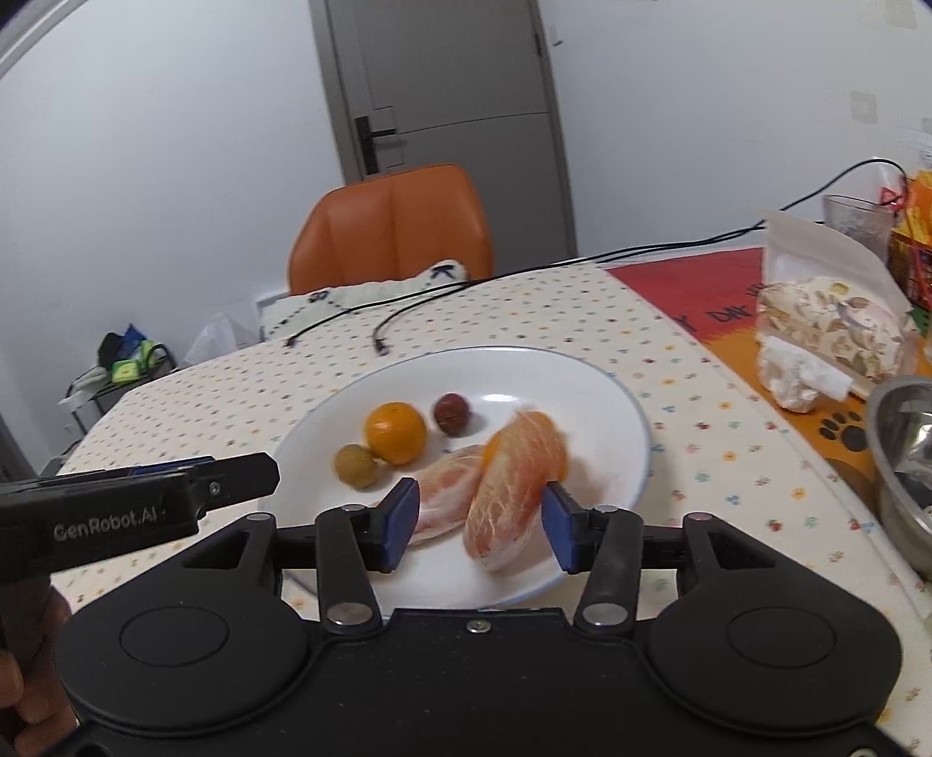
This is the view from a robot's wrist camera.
Input: Order the brown fruit at (451, 411) and the white plate at (603, 421) by distance to the camera: which is closest? Reply in plain English.
Output: Comparing the brown fruit at (451, 411) and the white plate at (603, 421), the smaller distance from the camera belongs to the white plate.
Input: Determine whether the brown fruit at (451, 411) is narrower than 6 centimetres.
Output: Yes.
